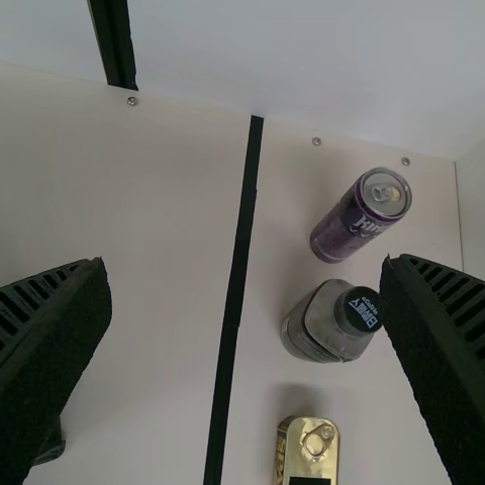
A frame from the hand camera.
**Is the bottle nearer to the camera than the purple can, or the other way round?**
The bottle.

**Jaw opening for the purple can?**
5.3 centimeters.

